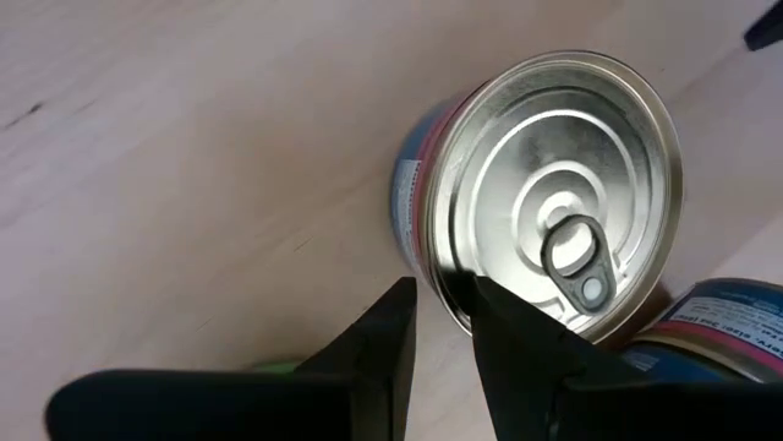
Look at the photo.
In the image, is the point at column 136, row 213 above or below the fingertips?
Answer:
above
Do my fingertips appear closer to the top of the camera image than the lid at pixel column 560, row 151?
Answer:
no
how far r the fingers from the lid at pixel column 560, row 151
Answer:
5.2 cm
